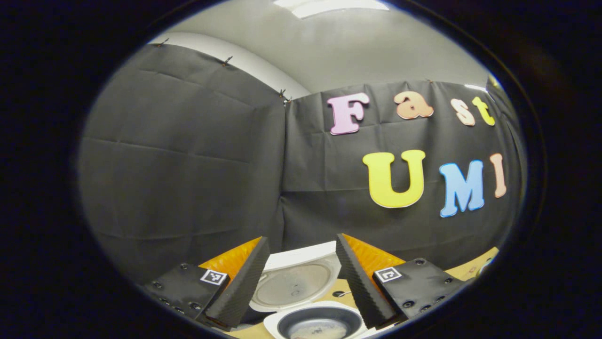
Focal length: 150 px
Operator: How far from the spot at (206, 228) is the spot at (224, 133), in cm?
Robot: 54.6 centimeters
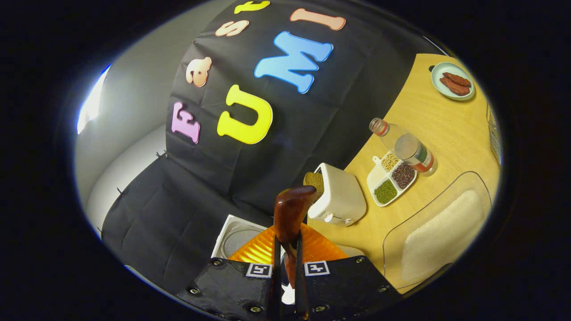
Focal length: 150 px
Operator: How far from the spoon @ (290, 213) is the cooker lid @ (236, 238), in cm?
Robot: 44.1 centimeters
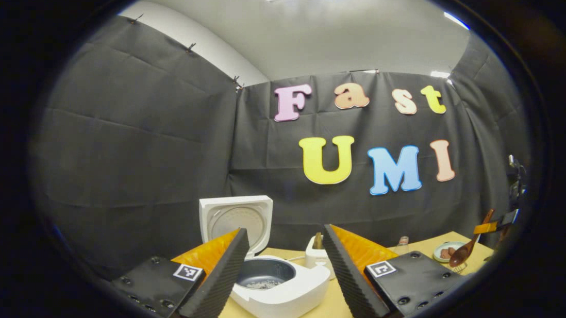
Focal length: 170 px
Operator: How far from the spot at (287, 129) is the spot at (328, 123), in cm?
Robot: 28.8 centimeters
